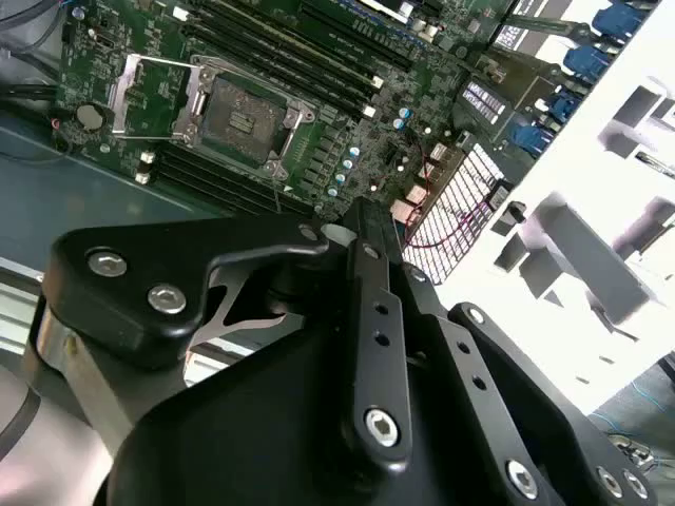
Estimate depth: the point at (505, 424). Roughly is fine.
It's 7 centimetres away.
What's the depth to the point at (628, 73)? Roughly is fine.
I'd say 17 centimetres.
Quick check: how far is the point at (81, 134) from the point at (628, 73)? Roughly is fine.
Best guess: 38 centimetres.
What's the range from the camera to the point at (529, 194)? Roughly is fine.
20 centimetres or so.
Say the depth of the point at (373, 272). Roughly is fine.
Roughly 11 centimetres from the viewpoint.
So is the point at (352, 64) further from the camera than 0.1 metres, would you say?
Yes
